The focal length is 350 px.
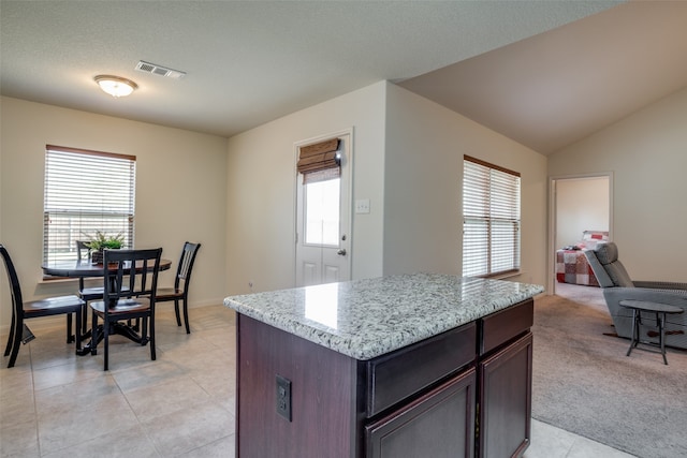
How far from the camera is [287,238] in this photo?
4211 millimetres

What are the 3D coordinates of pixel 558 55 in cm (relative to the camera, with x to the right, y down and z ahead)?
(201, -162, 331)

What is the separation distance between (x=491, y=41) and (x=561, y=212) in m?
7.70

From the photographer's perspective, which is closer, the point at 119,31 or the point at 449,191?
the point at 119,31

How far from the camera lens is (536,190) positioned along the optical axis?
5887mm

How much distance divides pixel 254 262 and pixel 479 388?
3817 millimetres

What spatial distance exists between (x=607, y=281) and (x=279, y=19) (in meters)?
4.05

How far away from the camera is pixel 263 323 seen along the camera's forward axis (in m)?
1.16

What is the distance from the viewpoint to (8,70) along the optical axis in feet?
9.77

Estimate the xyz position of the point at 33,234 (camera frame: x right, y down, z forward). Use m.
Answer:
(-3.34, 0.06, 3.82)

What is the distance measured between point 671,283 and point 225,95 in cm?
528

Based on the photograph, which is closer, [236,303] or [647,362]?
[236,303]

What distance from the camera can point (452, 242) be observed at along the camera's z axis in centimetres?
404

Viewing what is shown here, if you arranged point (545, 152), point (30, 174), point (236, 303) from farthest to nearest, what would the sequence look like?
point (545, 152)
point (30, 174)
point (236, 303)

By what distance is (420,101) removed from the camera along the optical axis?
355 cm

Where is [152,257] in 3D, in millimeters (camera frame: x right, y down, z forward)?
(-1588, 241, 2953)

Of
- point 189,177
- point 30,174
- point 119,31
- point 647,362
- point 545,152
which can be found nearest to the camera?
point 119,31

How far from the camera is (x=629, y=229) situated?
5.28m

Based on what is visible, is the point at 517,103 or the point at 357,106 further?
the point at 517,103

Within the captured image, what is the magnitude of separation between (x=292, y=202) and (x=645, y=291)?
376cm

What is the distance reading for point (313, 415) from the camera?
3.18ft

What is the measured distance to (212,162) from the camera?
5137mm

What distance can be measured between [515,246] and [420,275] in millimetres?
4059
